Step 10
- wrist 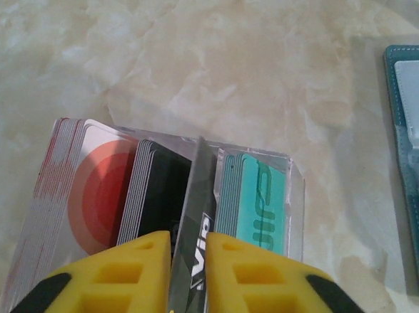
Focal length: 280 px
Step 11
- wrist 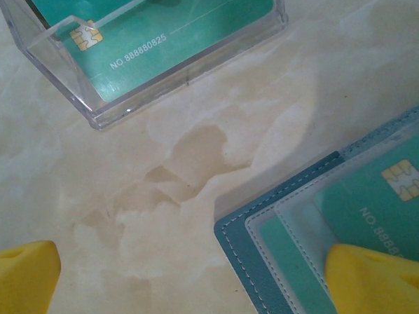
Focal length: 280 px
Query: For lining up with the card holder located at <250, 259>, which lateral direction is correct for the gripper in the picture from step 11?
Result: right
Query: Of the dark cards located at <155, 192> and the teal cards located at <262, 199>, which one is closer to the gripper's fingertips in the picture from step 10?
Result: dark cards
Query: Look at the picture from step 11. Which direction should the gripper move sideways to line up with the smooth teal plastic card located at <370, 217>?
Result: right
